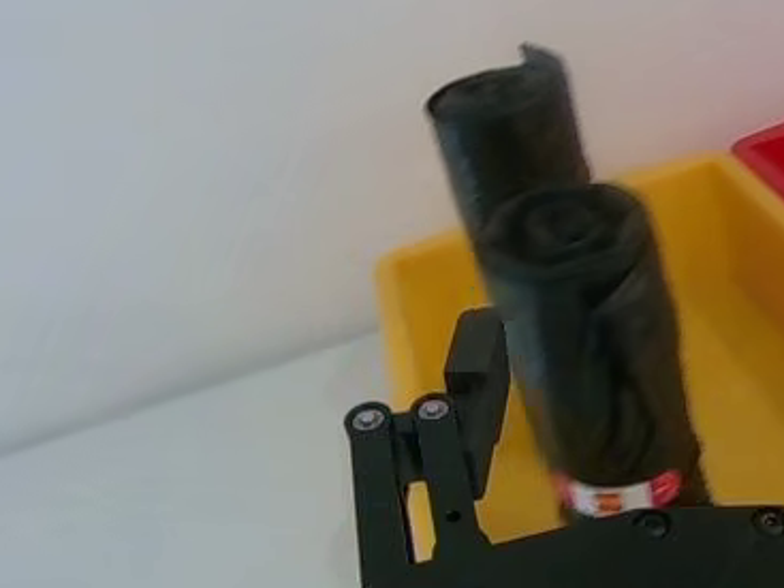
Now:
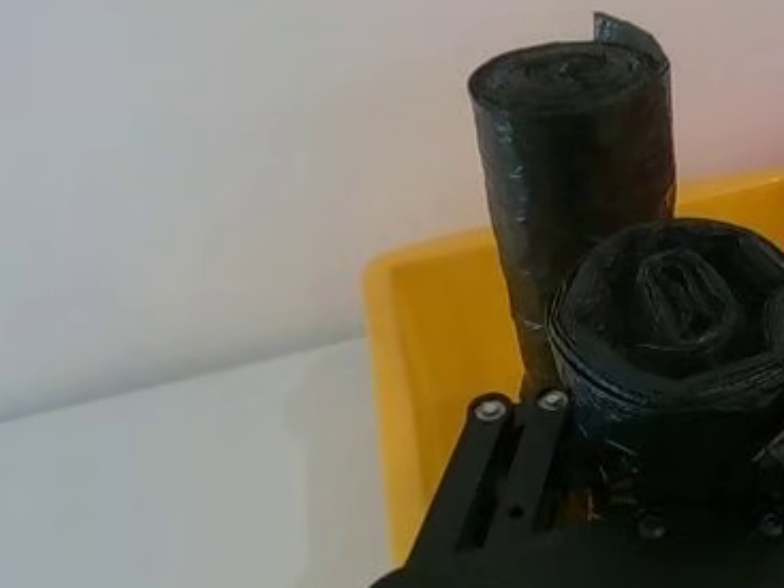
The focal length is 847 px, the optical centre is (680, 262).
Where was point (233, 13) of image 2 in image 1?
[252, 76]
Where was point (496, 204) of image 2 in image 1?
[455, 191]
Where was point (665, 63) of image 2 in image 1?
[566, 75]
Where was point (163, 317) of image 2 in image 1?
[218, 329]
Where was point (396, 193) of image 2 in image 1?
[396, 208]
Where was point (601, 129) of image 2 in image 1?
[519, 127]
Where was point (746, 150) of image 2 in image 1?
[688, 144]
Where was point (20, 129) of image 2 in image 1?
[96, 185]
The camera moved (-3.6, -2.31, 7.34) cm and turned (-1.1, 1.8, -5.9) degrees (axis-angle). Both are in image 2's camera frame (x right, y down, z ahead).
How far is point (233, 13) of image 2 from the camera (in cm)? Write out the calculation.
Same point in image 1: (252, 76)
Lens distortion: small
With the camera's turn undone = (252, 76) rotated by (1.1, -1.8, 5.9) degrees = (239, 10)
Disparity in x = 239 - 233 = 6 px, too small to triangulate
Depth: about 31.5 cm
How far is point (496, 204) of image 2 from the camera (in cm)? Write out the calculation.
Same point in image 1: (455, 191)
Lens distortion: small
With the camera's turn undone = (455, 191) rotated by (1.1, -1.8, 5.9) degrees = (435, 150)
Disparity in x = 435 - 496 = -61 px
Pixels from centre = 435 - 680 = -245 px
Depth = (focal length * move right - pixels from centre * move ahead) / disparity = (847 * (-3.6) - (-245) * 7.34) / (-61) = (-3049.2 - (-1798.3)) / (-61) = -1250.9 / (-61) = 20.5 cm
